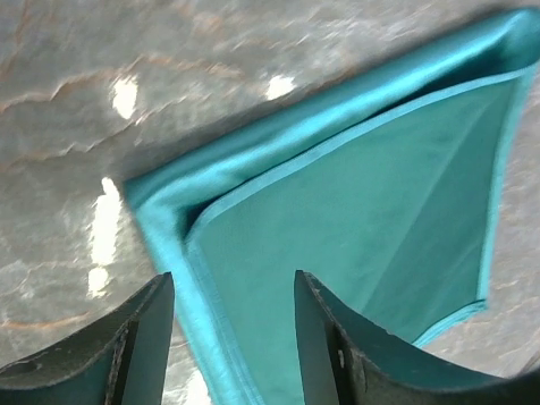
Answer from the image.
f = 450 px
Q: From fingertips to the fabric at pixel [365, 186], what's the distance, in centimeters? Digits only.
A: 12.8
